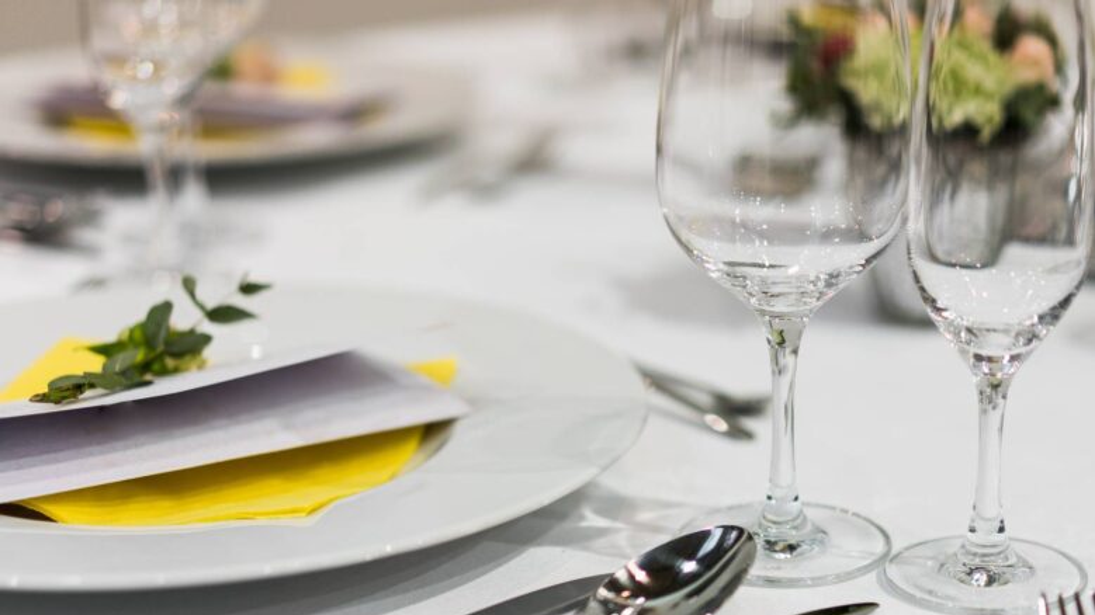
(1) Compute the depth of the green leaf sprig at <152, 348> in camera coordinates. [inches]
Solution: ~27.9 inches
(2) Looking at this photo, what's the depth of the spot at pixel <1074, 507> in inches?
Solution: ~28.2 inches
(3) If I'm looking through this camera, how far away is the spot at pixel <1018, 149> in inches?
Solution: ~33.8 inches
(4) How far is the spot at pixel <59, 412> from where the picture was taken in inches?
Solution: ~26.6 inches
(5) How far is the spot at pixel <187, 464> from me, looking through this camera in inches?
Solution: ~26.0 inches
(6) Say how far the green leaf sprig at <152, 348> is from the spot at pixel <187, 464>. [inches]
Solution: ~2.6 inches
